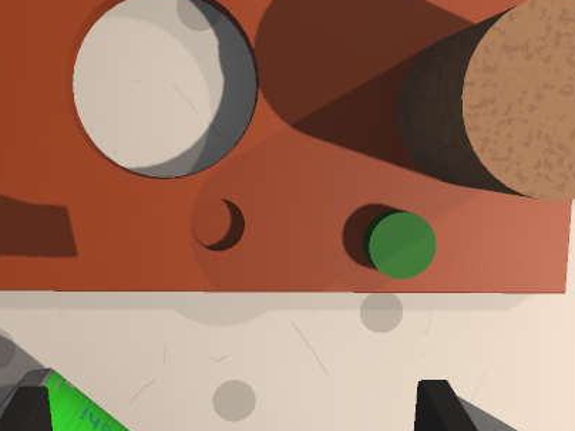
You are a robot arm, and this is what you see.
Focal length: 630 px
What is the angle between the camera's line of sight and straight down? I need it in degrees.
10
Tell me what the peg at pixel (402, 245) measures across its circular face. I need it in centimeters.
2
